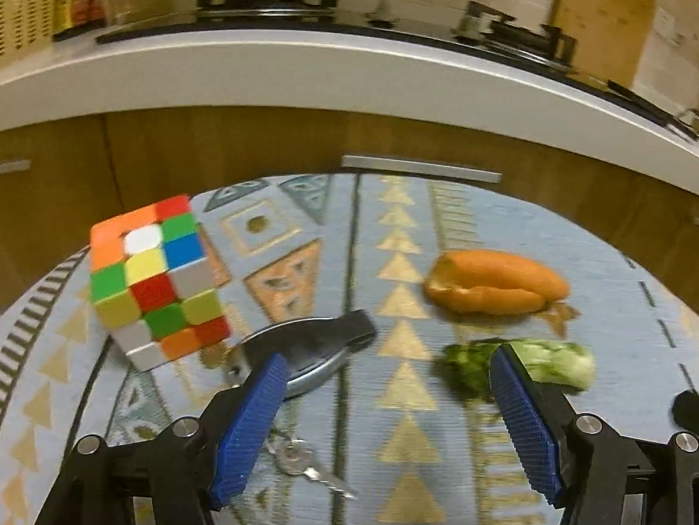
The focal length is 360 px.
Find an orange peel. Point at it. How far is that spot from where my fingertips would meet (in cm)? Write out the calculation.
Where the fingertips would meet: at (389, 357), depth ≈ 13.1 cm
Orange peel: at (494, 282), depth ≈ 19.3 cm
Forward = object depth − fingertip depth = 19.3 − 13.1 = 6.2 cm
Right of the fingertips ≈ 5.7 cm
Down from the fingertips ≈ -2.4 cm
Straight-line distance = √(forward² + right² + down²) = √(6.2² + 5.7² + (-2.4)²) = 8.8 cm
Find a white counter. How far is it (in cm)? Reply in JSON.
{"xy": [331, 71], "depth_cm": 23.5}
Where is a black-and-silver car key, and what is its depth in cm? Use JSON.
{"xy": [307, 350], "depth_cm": 15.8}
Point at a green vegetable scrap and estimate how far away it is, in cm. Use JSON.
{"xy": [544, 370], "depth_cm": 16.5}
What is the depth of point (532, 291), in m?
0.195
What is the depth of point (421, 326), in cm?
19.5
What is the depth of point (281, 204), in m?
0.256
